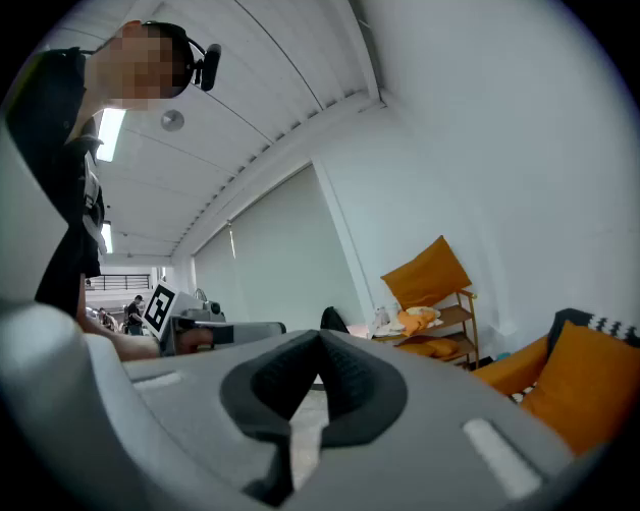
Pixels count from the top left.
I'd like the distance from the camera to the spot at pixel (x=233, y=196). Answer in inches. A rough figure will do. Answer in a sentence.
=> The spot at pixel (x=233, y=196) lies at roughly 84 inches from the camera.
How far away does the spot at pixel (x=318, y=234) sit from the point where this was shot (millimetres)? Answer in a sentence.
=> Measured from the camera, the spot at pixel (x=318, y=234) is 1664 millimetres away.
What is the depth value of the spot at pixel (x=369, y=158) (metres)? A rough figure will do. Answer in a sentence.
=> The z-distance from the camera to the spot at pixel (x=369, y=158) is 1.30 metres.
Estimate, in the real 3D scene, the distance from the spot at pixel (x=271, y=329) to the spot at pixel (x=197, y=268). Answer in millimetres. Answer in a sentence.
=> The distance from the spot at pixel (x=271, y=329) to the spot at pixel (x=197, y=268) is 4042 millimetres.
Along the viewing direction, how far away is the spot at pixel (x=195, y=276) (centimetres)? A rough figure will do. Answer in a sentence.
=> The camera is separated from the spot at pixel (x=195, y=276) by 305 centimetres.
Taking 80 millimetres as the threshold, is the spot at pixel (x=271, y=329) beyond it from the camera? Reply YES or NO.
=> YES
